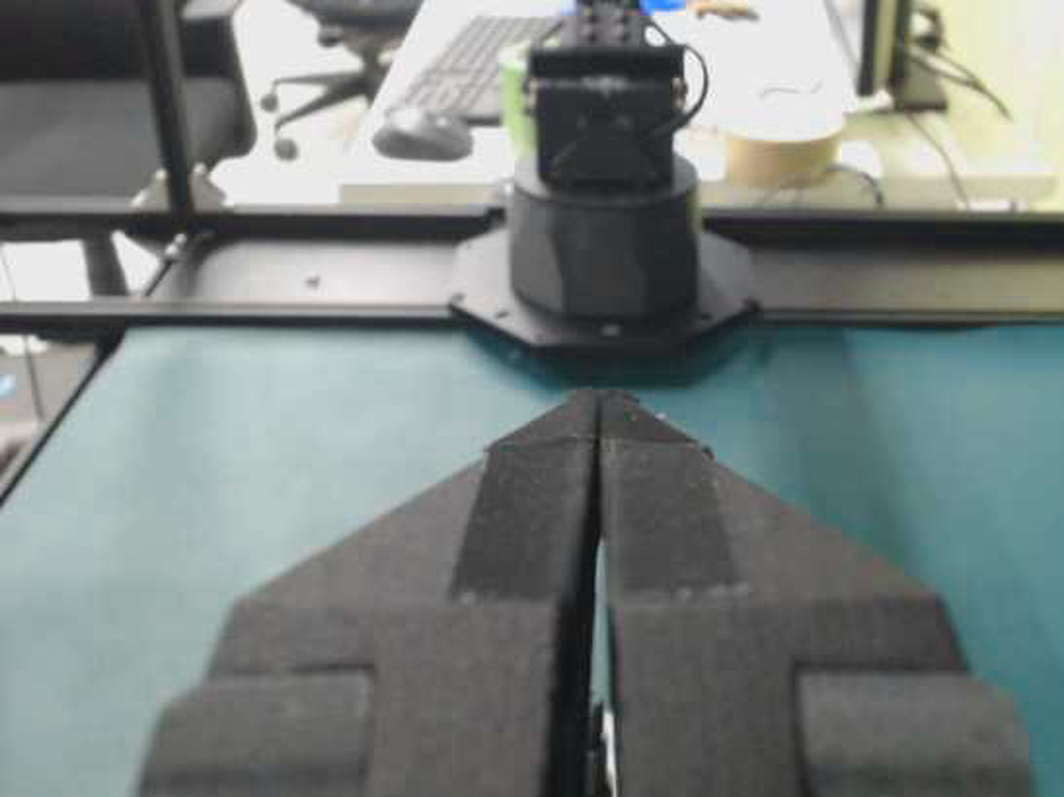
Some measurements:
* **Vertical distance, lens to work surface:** 33.0 centimetres
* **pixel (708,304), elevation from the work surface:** 2.1 centimetres
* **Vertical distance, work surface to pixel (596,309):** 3.3 centimetres
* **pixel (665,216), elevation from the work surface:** 8.1 centimetres
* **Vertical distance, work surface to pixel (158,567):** 0.0 centimetres
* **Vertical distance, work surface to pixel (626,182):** 9.9 centimetres
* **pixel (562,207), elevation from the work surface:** 8.9 centimetres
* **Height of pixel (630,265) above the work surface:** 5.8 centimetres
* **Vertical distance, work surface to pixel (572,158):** 11.3 centimetres
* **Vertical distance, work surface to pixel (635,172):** 10.5 centimetres
